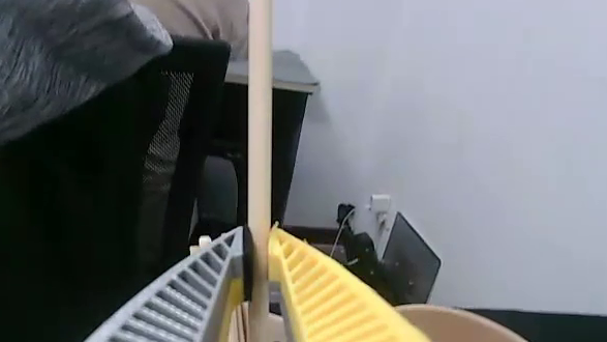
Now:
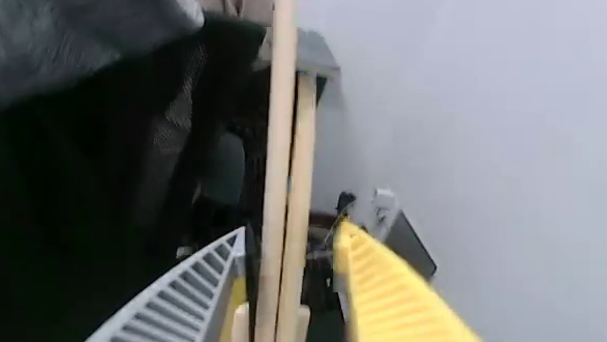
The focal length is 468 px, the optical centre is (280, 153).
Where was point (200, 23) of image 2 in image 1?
[169, 45]
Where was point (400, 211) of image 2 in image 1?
[398, 213]
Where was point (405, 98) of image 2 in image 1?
[385, 104]
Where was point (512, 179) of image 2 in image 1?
[494, 161]
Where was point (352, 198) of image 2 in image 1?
[350, 208]
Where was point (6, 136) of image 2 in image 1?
[12, 176]
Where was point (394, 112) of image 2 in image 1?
[377, 118]
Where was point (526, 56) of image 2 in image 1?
[487, 44]
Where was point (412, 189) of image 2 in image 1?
[405, 188]
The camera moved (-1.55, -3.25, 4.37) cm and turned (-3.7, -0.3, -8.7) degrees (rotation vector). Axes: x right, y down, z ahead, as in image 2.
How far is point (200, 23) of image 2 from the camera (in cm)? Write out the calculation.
Match in image 1: (169, 45)
Lens distortion: small
With the camera's turn undone = (169, 45) rotated by (3.7, 0.3, 8.7) degrees = (190, -3)
Shift in y = -3 − 23 = -26 px
Pixels from centre = -3 − 153 = -156 px
Depth = (focal length × move down − pixels from centre × move ahead) ÷ shift = (468 × (-3.25) − (-156) × 4.37) ÷ (-26) = (-1521 − (-681.72)) ÷ (-26) = -839.28 ÷ (-26) = 32.3 cm
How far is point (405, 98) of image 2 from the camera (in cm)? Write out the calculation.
Match in image 1: (385, 104)
Lens distortion: small
With the camera's turn undone = (385, 104) rotated by (3.7, 0.3, 8.7) degrees = (397, 90)
Shift in x = 397 − 405 = -8 px, too small to triangulate
Depth ≈ 143.9 cm
